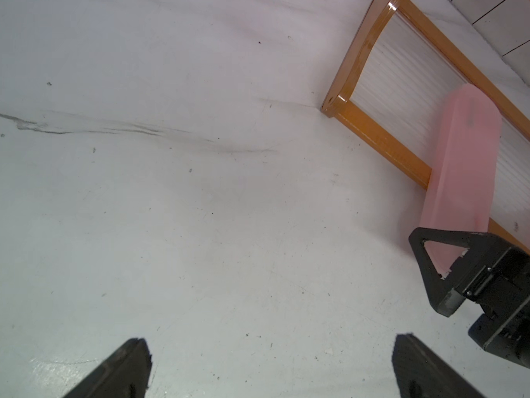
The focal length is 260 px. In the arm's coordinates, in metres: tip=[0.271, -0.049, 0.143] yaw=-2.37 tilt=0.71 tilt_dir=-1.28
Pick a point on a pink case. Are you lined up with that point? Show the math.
Pink case: at (464, 164)
Going straight down, the gripper lands at: (203, 289)
Gap right in the image ≈ 0.257 m
Gap up in the image ≈ 0.109 m
Image right, in the arm's axes = (cos(yaw), sin(yaw)) = (cos(-2.37), sin(-2.37)) = (-0.717, -0.697)
Image up, in the arm's axes = (-sin(yaw), cos(yaw)) = (0.697, -0.717)
Move = gap right × image right + gap up × image up = 0.257 × (-0.717, -0.697) + 0.109 × (0.697, -0.717) = (-0.108, -0.257) m
New position = tip + move = (0.271, -0.049) + (-0.108, -0.257) = (0.163, -0.306) m
Length of the move = √((-0.108)² + (-0.257)²) = 0.279 m
Lined up (within 0.02 m)? 0.279 ≥ 0.02, so no
